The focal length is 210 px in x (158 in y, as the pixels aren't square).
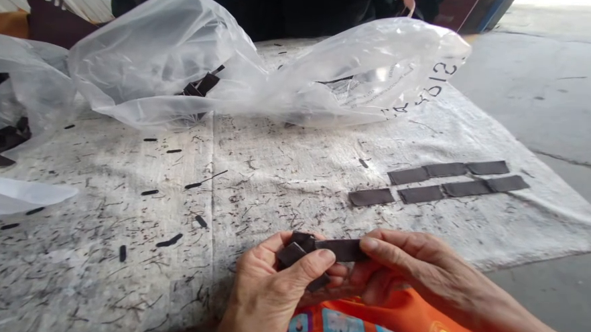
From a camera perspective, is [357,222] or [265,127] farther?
[265,127]

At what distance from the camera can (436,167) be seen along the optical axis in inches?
11.60

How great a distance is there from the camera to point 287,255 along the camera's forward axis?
20.3 centimetres

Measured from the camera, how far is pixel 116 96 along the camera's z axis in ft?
0.829

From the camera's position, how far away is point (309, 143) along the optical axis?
307 mm

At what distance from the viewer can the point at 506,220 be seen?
267 mm

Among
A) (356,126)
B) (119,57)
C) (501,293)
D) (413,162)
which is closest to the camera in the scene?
(501,293)

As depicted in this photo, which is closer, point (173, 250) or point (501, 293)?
point (501, 293)

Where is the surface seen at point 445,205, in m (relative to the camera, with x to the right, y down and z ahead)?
(0.181, 0.062, 0.271)

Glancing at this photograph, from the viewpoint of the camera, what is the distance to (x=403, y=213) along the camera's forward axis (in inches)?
10.33

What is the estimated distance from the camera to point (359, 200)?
0.262 meters

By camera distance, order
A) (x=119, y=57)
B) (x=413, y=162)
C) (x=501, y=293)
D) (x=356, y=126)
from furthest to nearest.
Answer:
(x=356, y=126)
(x=413, y=162)
(x=119, y=57)
(x=501, y=293)

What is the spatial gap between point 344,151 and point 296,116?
0.098 meters

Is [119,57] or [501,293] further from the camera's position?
[119,57]

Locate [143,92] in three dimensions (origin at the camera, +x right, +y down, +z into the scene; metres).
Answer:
(-0.219, -0.141, 0.279)

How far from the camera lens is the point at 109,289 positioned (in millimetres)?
202

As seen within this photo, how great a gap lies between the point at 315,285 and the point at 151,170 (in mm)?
254

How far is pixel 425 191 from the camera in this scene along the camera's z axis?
277mm

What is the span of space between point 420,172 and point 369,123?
11.9 cm

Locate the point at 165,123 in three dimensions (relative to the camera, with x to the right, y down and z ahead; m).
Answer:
(-0.188, -0.083, 0.286)

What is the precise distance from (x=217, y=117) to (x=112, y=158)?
168 mm

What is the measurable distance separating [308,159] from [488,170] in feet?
0.790

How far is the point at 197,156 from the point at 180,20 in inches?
8.57
